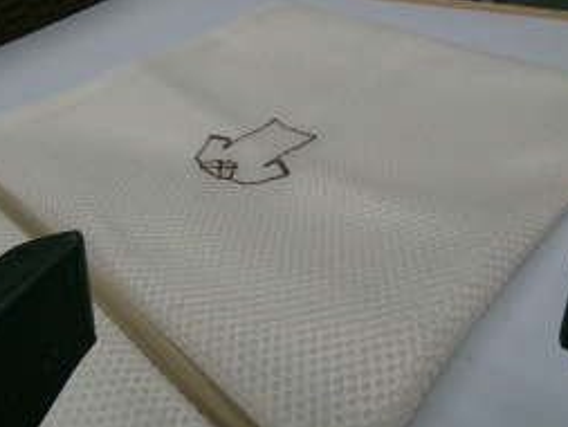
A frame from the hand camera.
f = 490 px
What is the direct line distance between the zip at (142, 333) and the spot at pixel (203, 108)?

That's roughly 0.172 m.

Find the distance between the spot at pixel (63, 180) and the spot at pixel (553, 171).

It's about 0.252 m.

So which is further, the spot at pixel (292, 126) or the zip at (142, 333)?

I'd go with the spot at pixel (292, 126).

